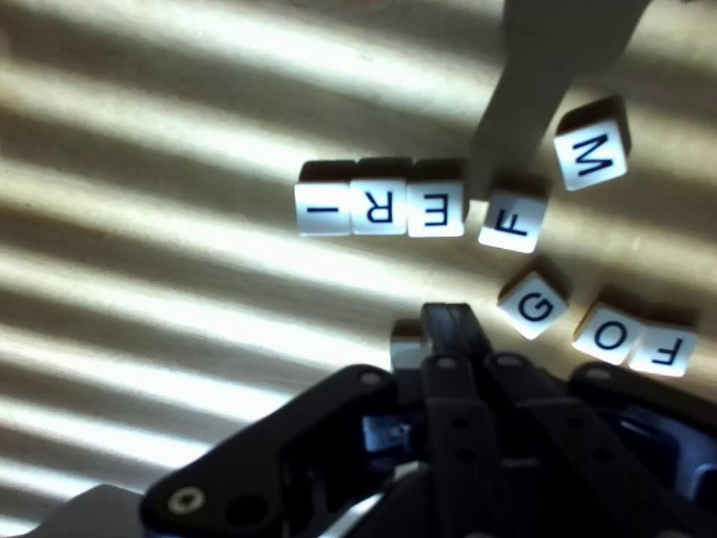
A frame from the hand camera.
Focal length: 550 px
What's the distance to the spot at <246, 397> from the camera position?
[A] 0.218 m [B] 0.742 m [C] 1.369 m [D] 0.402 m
A
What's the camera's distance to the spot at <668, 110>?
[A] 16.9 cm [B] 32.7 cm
A
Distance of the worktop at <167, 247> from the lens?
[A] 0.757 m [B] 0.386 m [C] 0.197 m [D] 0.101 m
C
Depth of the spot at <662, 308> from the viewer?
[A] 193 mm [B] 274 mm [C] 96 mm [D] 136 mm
A
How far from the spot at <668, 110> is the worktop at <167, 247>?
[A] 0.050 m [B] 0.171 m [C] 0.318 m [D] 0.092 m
B
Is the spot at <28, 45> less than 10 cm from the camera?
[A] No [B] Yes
A
